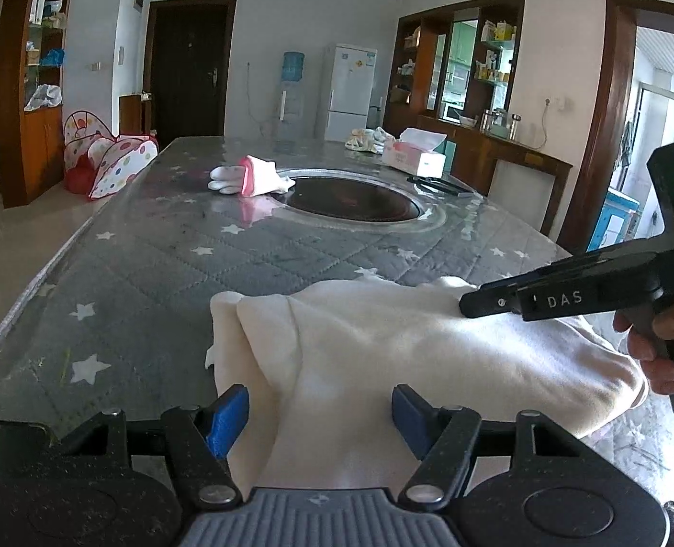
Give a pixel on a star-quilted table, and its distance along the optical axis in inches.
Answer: 166,276, 10.5 inches
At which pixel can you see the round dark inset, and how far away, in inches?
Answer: 353,200, 20.9 inches
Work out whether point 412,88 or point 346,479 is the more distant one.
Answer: Point 412,88.
